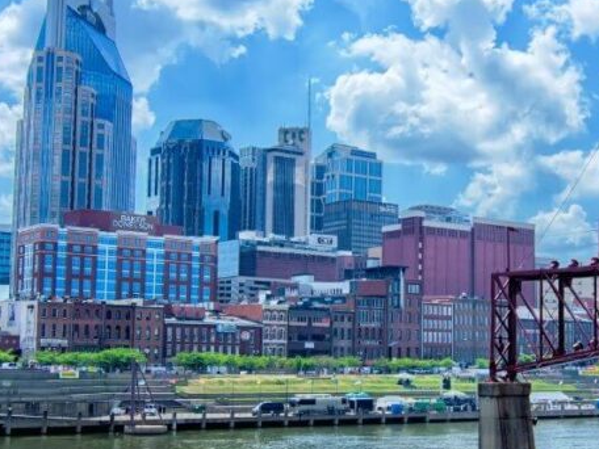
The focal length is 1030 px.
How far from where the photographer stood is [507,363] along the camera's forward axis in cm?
3385

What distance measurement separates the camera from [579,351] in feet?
111

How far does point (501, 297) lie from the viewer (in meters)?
36.0

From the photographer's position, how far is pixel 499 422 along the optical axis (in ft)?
105

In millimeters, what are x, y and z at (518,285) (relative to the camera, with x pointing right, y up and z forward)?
(7537, -2109, 35015)

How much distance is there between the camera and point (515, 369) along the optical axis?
33535 millimetres

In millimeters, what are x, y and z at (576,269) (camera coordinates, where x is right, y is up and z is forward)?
(9377, -1539, 34257)

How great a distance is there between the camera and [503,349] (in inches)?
1343

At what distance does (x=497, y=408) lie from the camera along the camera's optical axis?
32270mm

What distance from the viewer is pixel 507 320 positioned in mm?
35376

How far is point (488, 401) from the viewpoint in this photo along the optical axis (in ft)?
107
